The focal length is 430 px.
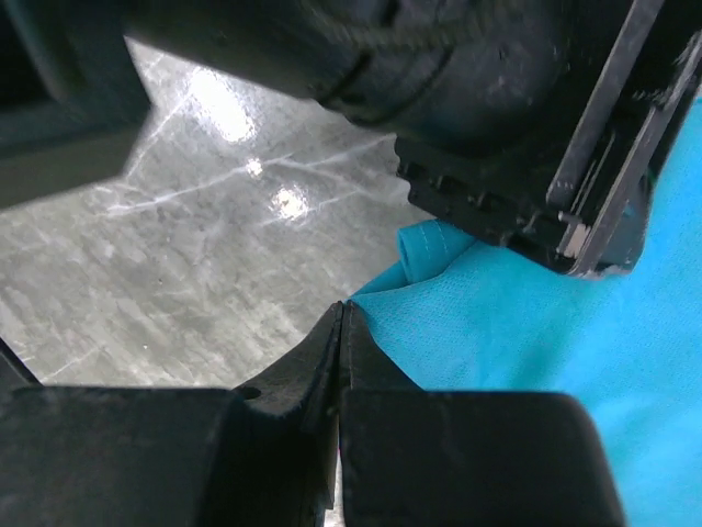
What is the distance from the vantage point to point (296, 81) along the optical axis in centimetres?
8.9

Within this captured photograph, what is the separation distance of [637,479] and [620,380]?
7.2cm

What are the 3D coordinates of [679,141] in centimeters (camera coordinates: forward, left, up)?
(18.1, -13.6, 5.1)

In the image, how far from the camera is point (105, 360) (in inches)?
10.54

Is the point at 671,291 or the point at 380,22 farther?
the point at 671,291

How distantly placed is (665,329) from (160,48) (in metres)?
0.237

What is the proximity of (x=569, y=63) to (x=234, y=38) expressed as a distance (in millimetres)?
84

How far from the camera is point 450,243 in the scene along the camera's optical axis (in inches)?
6.35

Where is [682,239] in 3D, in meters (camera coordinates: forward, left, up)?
(0.195, -0.148, 0.010)

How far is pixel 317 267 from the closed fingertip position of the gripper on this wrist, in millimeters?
90

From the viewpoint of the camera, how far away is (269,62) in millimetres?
83

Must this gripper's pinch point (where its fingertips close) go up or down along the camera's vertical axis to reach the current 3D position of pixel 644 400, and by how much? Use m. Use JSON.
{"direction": "down", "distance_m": 0.054}

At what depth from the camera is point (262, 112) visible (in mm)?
219

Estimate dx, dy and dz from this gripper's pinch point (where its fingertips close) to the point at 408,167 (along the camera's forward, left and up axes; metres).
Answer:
(0.014, -0.024, 0.054)

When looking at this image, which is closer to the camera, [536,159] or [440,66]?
[440,66]

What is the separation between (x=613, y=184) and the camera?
0.115 meters

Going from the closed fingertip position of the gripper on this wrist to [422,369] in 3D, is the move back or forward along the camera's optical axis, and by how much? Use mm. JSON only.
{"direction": "forward", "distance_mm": 21}

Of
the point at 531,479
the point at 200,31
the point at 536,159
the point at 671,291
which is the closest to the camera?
the point at 531,479

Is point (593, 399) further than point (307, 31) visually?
Yes

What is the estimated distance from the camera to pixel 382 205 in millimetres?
224

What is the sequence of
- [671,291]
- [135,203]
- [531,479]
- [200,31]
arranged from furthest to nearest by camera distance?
[135,203] → [671,291] → [200,31] → [531,479]

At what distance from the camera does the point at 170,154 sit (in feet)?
0.755

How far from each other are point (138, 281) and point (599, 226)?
23.7 cm

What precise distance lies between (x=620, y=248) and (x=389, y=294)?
88 mm

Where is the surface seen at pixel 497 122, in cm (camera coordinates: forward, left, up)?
(11.2, -3.6, 3.6)

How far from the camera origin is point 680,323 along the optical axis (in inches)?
8.11

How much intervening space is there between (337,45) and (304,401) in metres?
0.065
